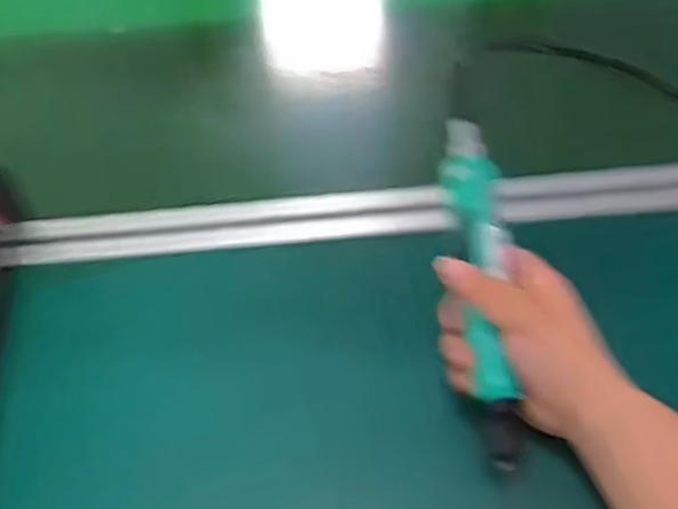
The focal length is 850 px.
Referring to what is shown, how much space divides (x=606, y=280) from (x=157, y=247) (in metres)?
0.343

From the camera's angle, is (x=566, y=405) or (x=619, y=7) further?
(x=619, y=7)

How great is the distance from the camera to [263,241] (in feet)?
2.061

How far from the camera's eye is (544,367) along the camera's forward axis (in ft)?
1.645

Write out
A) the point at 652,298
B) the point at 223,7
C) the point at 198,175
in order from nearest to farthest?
the point at 652,298 → the point at 223,7 → the point at 198,175

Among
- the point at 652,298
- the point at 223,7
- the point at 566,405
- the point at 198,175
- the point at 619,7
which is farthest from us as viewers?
the point at 198,175

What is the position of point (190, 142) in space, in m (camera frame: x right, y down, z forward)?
(-0.262, -0.197, 1.500)

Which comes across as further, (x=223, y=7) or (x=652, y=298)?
(x=223, y=7)

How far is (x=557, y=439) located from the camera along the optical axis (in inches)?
19.97

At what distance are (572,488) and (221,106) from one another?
1.105 m

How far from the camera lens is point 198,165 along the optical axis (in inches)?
60.03

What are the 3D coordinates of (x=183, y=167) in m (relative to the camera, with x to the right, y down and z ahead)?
(-0.277, -0.154, 1.519)

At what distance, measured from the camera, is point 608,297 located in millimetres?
658

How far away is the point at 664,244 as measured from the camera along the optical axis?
58.8cm

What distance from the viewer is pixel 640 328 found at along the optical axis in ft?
2.120

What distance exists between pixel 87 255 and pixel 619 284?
15.73 inches

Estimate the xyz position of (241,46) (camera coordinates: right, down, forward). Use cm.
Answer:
(-16.6, -35.2, 144.1)

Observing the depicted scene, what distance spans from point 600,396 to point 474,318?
0.087m

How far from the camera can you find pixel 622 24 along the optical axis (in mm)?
997

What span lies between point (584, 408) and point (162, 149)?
3.763 ft

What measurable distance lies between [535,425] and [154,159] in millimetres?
1131

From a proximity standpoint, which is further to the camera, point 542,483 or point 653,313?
point 653,313

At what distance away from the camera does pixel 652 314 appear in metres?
0.628
